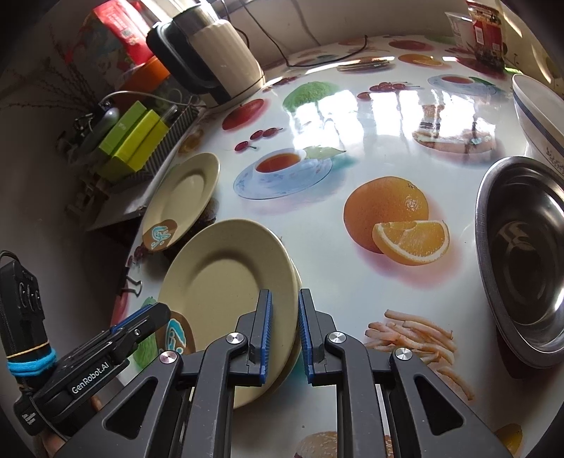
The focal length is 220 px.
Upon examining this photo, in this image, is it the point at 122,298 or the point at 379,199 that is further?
the point at 122,298

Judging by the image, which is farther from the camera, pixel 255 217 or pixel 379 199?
pixel 255 217

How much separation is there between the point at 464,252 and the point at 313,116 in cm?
21.7

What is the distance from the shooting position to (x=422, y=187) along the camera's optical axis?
13.5 centimetres

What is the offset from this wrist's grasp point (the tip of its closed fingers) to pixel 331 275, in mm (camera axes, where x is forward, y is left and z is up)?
(12, -32, 12)

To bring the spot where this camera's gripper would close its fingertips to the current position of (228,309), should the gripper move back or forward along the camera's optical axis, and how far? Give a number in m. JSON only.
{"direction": "forward", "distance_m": 0.019}

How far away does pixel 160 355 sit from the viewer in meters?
0.063

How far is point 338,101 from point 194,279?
0.258 m

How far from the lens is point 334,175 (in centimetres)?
17.6

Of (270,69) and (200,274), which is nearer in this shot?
(200,274)

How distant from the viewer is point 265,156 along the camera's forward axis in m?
0.230

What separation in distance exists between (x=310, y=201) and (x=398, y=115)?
13.8 cm

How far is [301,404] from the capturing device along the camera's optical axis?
11.0 centimetres

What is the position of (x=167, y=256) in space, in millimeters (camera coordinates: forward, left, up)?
(237, 139, -21)

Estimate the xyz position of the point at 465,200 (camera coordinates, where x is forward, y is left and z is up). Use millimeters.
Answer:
(114, -134, 28)

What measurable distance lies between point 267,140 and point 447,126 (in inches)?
8.09

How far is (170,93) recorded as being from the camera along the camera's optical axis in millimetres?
437

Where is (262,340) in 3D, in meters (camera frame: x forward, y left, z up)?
(0.081, 0.008, -0.041)

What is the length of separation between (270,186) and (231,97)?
0.273m

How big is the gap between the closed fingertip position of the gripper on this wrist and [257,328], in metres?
0.043

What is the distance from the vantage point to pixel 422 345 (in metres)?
0.095

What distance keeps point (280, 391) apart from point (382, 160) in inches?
7.64

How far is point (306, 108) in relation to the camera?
24.3 cm

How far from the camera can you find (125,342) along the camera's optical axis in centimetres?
10.4

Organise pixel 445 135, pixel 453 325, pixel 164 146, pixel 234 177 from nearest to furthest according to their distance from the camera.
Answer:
pixel 453 325, pixel 445 135, pixel 234 177, pixel 164 146

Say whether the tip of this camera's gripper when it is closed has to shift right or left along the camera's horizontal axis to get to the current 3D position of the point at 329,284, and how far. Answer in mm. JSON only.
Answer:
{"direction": "right", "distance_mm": 30}

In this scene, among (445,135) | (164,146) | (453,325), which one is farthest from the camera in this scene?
(164,146)
